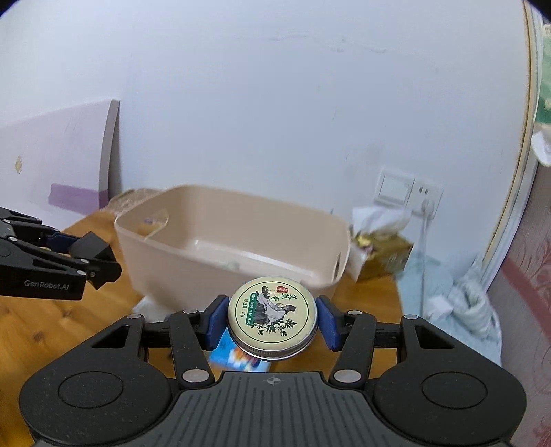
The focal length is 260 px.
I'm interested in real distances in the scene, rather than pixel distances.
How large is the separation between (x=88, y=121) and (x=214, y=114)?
45.9 centimetres

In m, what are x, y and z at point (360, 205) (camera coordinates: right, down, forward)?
(0.214, -0.092, 0.611)

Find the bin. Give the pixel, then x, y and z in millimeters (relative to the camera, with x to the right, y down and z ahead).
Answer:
(241, 261), at (-59, 34, 449)

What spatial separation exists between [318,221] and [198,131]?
436 millimetres

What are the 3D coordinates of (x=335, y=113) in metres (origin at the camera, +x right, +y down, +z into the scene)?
(0.141, -0.296, 0.528)

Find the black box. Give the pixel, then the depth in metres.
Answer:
[93, 249], 0.178 metres

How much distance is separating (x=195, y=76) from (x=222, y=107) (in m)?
0.123

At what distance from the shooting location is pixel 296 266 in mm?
443

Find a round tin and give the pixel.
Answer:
(272, 317)

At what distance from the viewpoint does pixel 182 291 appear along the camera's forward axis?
0.921 ft

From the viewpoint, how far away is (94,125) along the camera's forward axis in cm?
60.8

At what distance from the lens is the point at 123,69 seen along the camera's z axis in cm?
56.4

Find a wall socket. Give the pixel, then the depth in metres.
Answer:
(408, 193), 0.562 metres

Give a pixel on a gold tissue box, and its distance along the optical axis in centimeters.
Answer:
(382,254), 43.1 centimeters

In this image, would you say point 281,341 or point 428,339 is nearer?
point 428,339

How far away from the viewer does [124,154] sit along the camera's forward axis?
701mm

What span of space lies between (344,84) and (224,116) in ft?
1.000

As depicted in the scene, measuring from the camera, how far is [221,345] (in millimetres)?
271

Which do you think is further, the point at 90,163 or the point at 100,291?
the point at 90,163

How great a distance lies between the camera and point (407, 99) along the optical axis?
0.467m

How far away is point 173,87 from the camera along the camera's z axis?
573 mm

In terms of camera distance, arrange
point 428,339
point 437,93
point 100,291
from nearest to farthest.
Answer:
point 428,339, point 100,291, point 437,93
